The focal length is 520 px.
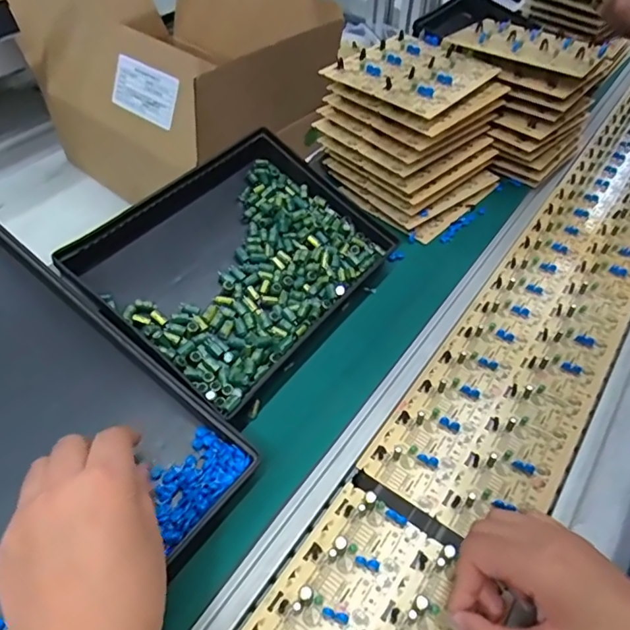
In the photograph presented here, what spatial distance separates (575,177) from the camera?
60.6 centimetres

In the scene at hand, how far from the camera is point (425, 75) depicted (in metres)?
0.49

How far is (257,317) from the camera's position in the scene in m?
0.41

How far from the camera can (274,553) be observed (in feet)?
1.03

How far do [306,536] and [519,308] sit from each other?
0.27 m

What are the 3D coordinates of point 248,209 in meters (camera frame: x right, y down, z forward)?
(-0.058, -0.093, 0.458)

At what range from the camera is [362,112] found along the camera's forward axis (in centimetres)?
48.3

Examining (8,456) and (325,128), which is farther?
(325,128)

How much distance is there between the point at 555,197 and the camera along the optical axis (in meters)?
0.58

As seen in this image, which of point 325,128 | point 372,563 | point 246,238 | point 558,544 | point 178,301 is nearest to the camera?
point 558,544

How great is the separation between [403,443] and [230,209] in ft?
0.81

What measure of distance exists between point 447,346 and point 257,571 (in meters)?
0.23

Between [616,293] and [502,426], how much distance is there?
20.0cm

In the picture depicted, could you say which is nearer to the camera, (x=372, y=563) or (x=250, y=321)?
(x=372, y=563)

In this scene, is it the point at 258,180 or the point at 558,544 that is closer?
the point at 558,544

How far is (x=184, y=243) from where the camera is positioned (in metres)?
0.43

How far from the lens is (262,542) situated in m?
0.32

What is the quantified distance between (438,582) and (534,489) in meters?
0.10

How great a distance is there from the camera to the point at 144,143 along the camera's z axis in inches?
24.23

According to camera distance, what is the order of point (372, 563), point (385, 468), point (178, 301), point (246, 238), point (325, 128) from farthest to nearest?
1. point (325, 128)
2. point (246, 238)
3. point (178, 301)
4. point (385, 468)
5. point (372, 563)

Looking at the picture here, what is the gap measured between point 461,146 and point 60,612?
1.623 ft

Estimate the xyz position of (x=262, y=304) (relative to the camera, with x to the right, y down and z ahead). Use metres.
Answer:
(-0.042, -0.009, 0.418)

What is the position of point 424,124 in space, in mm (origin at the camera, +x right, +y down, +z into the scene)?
(94, -164, 448)
